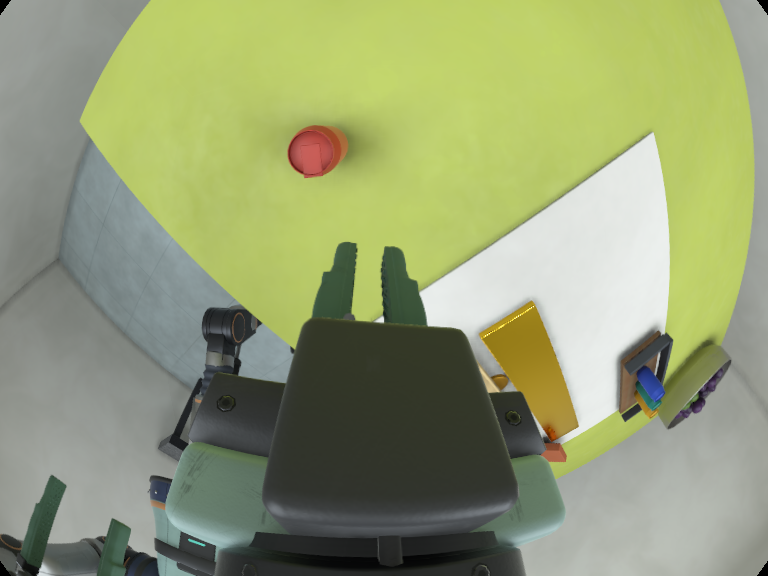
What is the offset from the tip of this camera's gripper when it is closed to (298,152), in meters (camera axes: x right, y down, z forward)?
(-0.051, -0.077, 0.010)

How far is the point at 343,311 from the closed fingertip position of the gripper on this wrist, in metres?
0.068

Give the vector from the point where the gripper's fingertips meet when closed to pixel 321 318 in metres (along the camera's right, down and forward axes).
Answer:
(-0.003, 0.024, -0.117)

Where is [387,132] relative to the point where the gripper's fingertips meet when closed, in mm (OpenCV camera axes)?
(12, -133, 81)

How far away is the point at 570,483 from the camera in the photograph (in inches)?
50.07

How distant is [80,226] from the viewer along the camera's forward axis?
91.2 centimetres

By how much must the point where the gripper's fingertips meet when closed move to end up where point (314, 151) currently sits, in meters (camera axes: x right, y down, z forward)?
(-0.039, -0.076, 0.010)

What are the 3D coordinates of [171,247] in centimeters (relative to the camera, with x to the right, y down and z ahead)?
(-97.8, -18.6, 104.4)

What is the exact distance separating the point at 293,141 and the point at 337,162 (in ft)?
0.121

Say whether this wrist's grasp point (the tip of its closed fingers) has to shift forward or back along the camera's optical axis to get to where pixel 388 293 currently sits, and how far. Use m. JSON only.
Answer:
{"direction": "back", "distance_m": 0.044}

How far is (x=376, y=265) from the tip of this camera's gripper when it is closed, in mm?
158

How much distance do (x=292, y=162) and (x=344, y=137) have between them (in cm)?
6.8

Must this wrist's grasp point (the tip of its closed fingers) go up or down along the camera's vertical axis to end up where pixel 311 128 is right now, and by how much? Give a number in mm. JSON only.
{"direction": "up", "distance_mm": 94}

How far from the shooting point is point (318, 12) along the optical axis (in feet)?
0.575

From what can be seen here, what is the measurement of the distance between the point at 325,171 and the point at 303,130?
0.115ft

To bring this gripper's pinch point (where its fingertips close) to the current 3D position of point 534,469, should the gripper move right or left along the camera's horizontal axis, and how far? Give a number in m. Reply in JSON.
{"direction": "right", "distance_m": 0.041}

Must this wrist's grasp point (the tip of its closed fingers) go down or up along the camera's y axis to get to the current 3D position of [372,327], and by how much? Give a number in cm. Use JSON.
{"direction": "down", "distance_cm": 2.5}

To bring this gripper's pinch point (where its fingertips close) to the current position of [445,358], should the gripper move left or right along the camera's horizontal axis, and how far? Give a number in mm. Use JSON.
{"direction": "right", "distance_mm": 19}

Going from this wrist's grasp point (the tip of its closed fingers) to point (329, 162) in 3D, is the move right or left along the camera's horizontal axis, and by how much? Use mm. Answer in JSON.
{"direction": "left", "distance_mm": 30}

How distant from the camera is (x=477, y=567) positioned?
0.078ft
